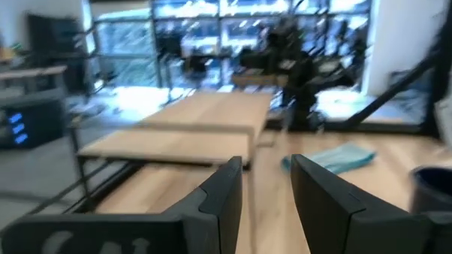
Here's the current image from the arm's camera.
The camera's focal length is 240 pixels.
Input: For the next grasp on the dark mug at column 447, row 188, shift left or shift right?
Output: Right, no doubt.
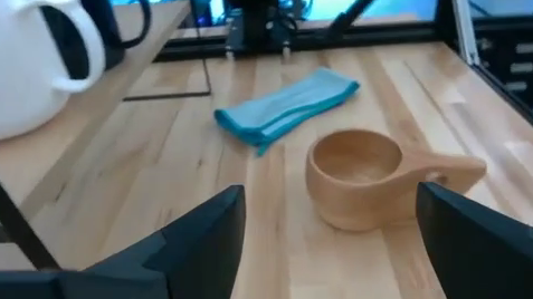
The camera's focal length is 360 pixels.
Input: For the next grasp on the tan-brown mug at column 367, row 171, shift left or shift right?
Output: Right, no doubt.
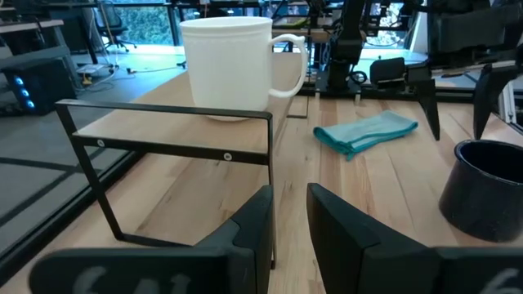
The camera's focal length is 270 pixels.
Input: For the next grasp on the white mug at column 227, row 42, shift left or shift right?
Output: Left, no doubt.
